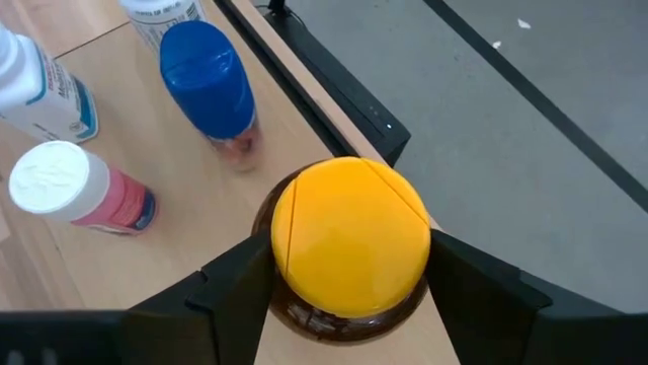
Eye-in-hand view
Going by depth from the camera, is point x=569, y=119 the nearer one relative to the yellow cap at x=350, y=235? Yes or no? No.
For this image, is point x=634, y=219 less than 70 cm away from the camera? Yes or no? No.
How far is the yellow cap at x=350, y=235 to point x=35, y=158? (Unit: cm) The yellow cap at x=350, y=235 and point x=35, y=158 sit about 16.9 cm from each other.
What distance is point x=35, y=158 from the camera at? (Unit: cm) Point x=35, y=158 has a depth from the camera of 16.3 cm.
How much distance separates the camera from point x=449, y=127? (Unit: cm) Along the camera's viewing axis, point x=449, y=127 is 124.1 cm out.
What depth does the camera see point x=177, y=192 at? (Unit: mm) Looking through the camera, point x=177, y=192 is about 239 mm away.
